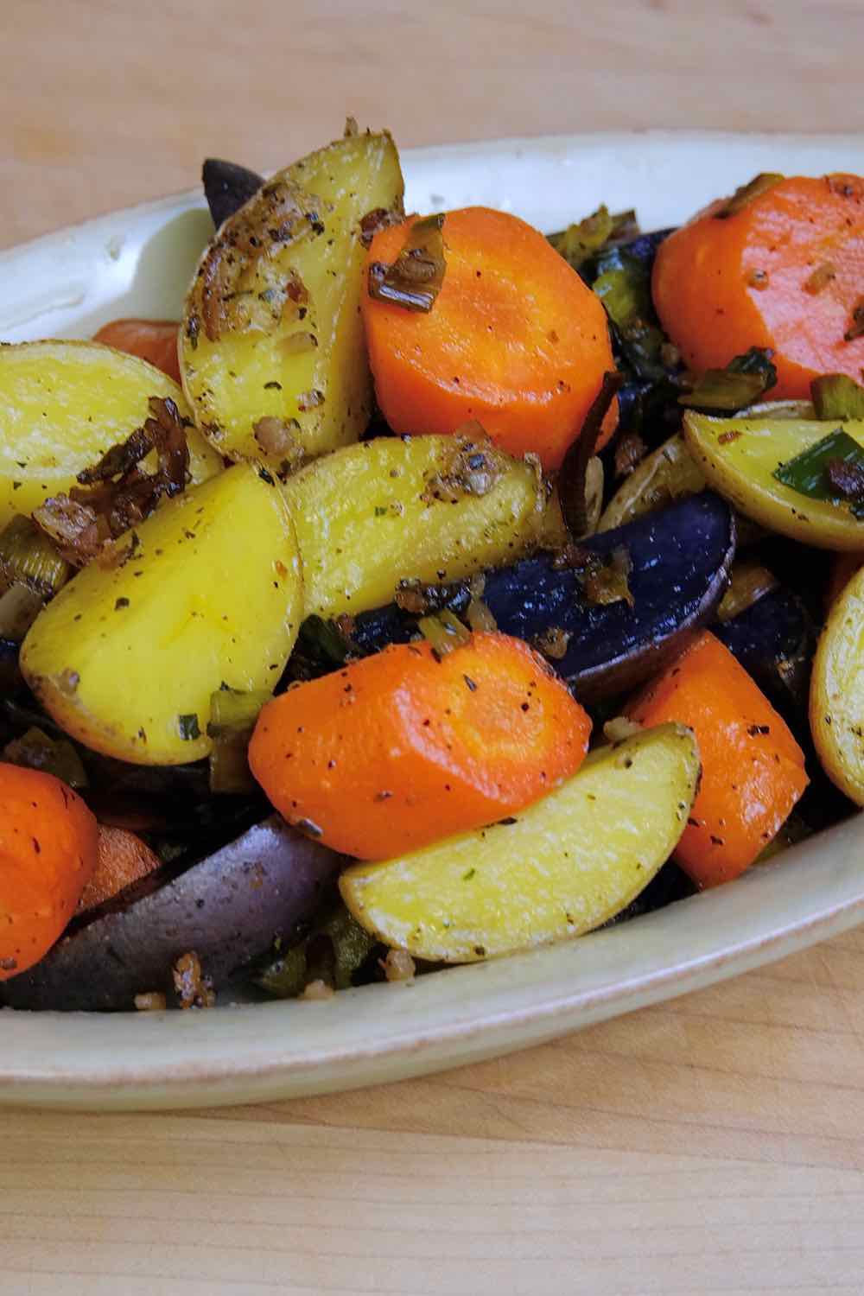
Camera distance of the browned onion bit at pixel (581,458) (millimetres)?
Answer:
approximately 257 mm
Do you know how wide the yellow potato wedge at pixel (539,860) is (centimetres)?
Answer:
approximately 1.6 cm
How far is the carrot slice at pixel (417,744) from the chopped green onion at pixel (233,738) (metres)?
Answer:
approximately 0.025 m
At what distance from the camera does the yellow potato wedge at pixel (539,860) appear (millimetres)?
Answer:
approximately 231 mm
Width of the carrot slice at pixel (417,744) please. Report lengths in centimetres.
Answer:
approximately 2.4 cm
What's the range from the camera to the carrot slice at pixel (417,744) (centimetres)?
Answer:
approximately 22.3 cm
